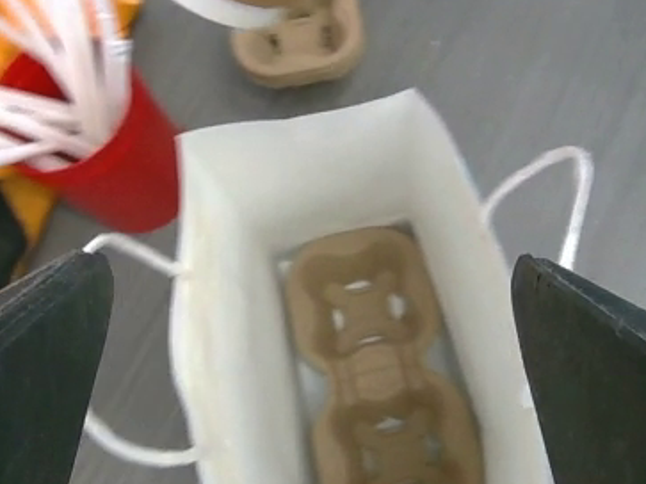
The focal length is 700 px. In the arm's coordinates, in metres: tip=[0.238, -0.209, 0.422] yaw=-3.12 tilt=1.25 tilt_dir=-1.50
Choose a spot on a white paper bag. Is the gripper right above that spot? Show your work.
White paper bag: pixel (274, 185)
Where the gripper would land: (394, 390)
Offset right in the image ~ -0.059 m
Offset up in the image ~ 0.107 m
Image right, in the arm's axes = (cos(yaw), sin(yaw)) = (cos(-3.12), sin(-3.12)) = (-1.000, -0.022)
Image up, in the arm's axes = (-sin(yaw), cos(yaw)) = (0.022, -1.000)
Move = offset right * image right + offset up * image up = -0.059 * (-1.000, -0.022) + 0.107 * (0.022, -1.000) = (0.061, -0.106) m
New position = tip + move = (0.238, -0.209) + (0.061, -0.106) = (0.299, -0.315) m
Distance to move = sqrt(0.061**2 + (-0.106)**2) = 0.122 m
Lined up (within 0.02 m)? 0.122 >= 0.02, so no
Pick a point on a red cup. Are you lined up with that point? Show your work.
Red cup: pixel (123, 185)
Where the gripper would land: (394, 390)
Offset right in the image ~ -0.188 m
Offset up in the image ~ 0.143 m
Image right, in the arm's axes = (cos(yaw), sin(yaw)) = (cos(-3.12), sin(-3.12)) = (-1.000, -0.022)
Image up, in the arm's axes = (-sin(yaw), cos(yaw)) = (0.022, -1.000)
Move = offset right * image right + offset up * image up = -0.188 * (-1.000, -0.022) + 0.143 * (0.022, -1.000) = (0.191, -0.139) m
New position = tip + move = (0.238, -0.209) + (0.191, -0.139) = (0.429, -0.348) m
Distance to move = sqrt(0.191**2 + (-0.139)**2) = 0.236 m
Lined up (within 0.02 m)? 0.236 >= 0.02, so no
